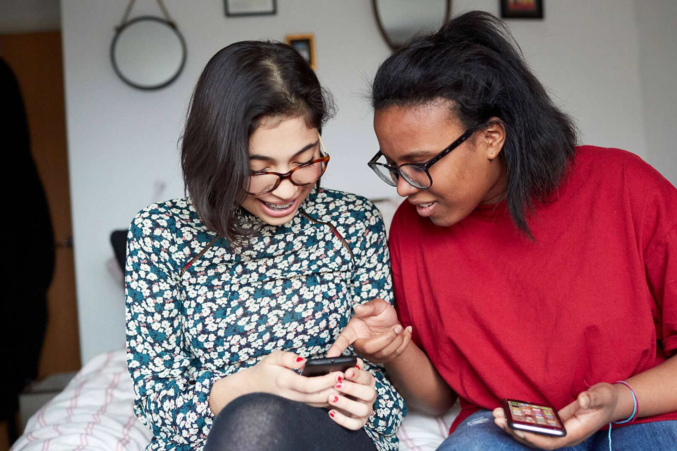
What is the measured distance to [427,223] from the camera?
55.2 inches

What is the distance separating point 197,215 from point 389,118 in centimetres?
48

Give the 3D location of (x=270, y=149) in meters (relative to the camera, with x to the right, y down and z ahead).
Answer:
(-0.13, -0.15, 1.15)

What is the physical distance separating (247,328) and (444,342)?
433 millimetres

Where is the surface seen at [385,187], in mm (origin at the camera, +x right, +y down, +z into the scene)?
(218, -175, 2779)

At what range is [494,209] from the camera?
4.23 ft

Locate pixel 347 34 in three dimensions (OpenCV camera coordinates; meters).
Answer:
(0.04, -0.87, 2.72)

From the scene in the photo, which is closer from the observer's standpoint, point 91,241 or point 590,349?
point 590,349

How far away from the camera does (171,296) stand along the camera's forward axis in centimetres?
125

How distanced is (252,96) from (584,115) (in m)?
2.21

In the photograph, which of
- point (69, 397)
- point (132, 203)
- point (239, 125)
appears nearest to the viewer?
point (239, 125)

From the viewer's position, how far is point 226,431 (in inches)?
36.0

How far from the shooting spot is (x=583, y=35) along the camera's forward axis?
284 cm

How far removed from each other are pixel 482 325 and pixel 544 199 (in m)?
0.30

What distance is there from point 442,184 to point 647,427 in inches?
23.4

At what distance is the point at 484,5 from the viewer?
108 inches

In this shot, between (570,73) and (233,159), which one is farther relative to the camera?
(570,73)

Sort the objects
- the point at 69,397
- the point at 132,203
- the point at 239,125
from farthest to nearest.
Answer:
the point at 132,203 > the point at 69,397 > the point at 239,125

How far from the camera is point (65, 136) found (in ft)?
11.7

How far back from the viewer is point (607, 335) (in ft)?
3.79

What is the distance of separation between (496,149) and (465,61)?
191 mm

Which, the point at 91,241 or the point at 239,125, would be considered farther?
the point at 91,241

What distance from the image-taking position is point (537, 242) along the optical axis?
4.09 ft
